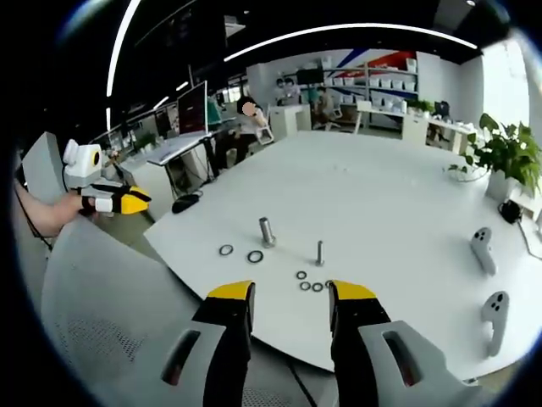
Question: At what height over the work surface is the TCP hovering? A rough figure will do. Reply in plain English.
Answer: The drop is 160 mm.

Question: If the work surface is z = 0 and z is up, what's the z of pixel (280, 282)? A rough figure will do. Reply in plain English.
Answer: Its height is 0 mm.

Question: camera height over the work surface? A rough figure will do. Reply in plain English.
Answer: The camera is at 279 mm.

